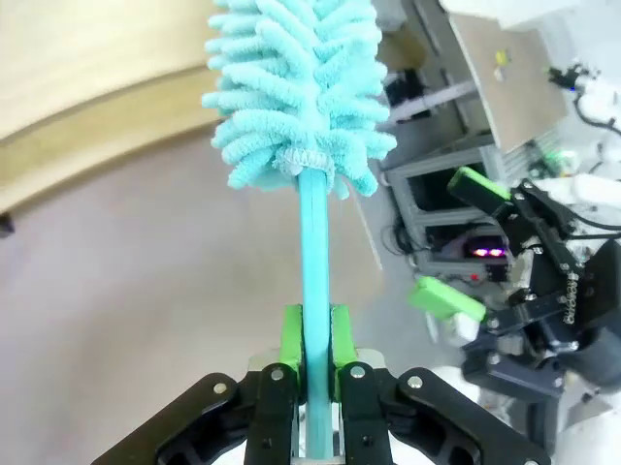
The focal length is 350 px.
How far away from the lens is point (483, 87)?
1.190m

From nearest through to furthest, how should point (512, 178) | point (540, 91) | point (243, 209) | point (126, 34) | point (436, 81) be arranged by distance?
point (126, 34) < point (243, 209) < point (512, 178) < point (540, 91) < point (436, 81)

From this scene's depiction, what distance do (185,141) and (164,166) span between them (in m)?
0.055

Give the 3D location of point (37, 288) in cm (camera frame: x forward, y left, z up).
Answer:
(40.3, 41.8, -6.0)

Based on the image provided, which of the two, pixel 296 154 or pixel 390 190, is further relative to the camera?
pixel 390 190

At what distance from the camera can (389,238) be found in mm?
1969

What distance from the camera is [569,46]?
2.036 metres

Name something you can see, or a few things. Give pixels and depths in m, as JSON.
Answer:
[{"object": "teal duster", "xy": [296, 87], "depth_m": 0.117}]

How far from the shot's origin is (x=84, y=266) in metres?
0.447

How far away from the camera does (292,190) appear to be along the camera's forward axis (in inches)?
25.04

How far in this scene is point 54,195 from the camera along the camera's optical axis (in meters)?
0.418

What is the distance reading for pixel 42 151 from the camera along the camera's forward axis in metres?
0.285

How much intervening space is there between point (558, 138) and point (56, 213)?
253.4cm

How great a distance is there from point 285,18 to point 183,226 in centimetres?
46.7

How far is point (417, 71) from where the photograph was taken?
7.085 feet

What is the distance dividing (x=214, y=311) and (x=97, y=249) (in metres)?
0.216

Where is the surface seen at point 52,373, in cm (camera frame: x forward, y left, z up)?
(40.9, 41.0, -19.4)

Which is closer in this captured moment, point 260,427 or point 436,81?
point 260,427
